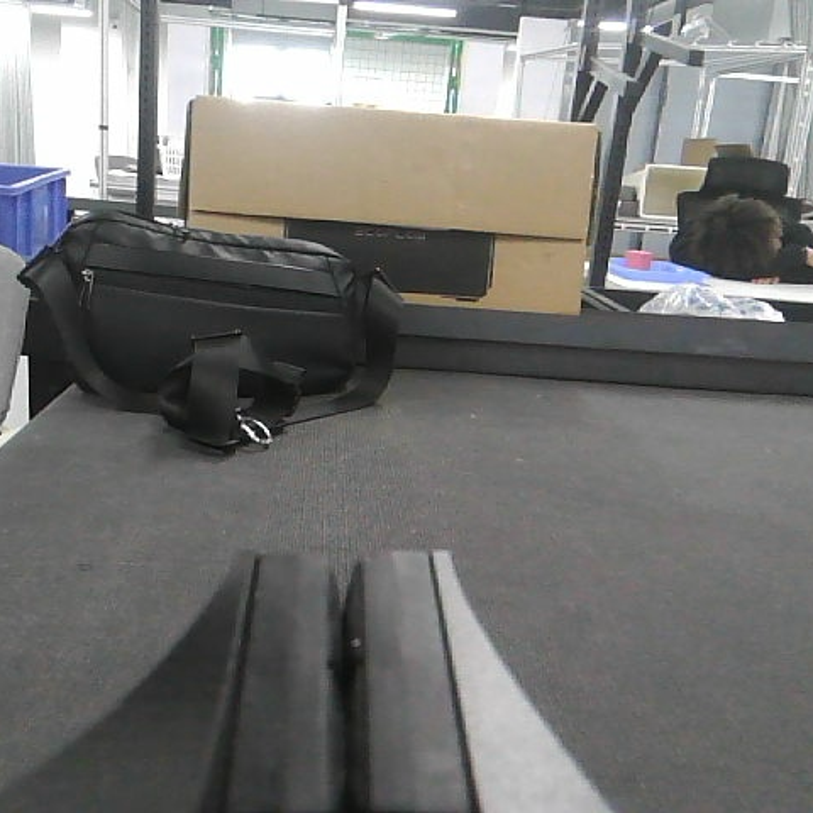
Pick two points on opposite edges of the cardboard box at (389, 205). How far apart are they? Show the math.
Real size ≈ 45.5 cm
Edges: (182, 190), (588, 220)
Size in pixels = √((588 - 182)² + (220 - 190)²) = 407 px
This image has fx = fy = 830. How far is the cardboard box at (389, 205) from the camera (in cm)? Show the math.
Distance from the camera = focal length × real size / size in pixels = 830 × 45.5 / 407 = 92.8 cm
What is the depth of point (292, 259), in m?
0.82
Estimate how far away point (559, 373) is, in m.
0.95
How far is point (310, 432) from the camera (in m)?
0.72
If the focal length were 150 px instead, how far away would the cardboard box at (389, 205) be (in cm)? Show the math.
Distance from the camera = focal length × real size / size in pixels = 150 × 45.5 / 407 = 16.8 cm
